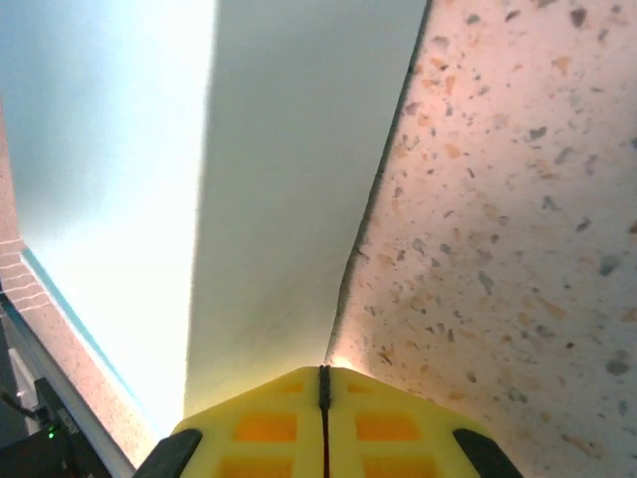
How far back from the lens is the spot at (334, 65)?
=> 6.3 cm
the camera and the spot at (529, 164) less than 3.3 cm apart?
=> no
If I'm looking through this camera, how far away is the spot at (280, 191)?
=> 6.9 cm
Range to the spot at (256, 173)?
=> 6.4 cm
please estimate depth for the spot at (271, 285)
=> 8.0 cm
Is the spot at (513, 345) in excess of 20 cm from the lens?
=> no
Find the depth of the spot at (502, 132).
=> 6.6 cm
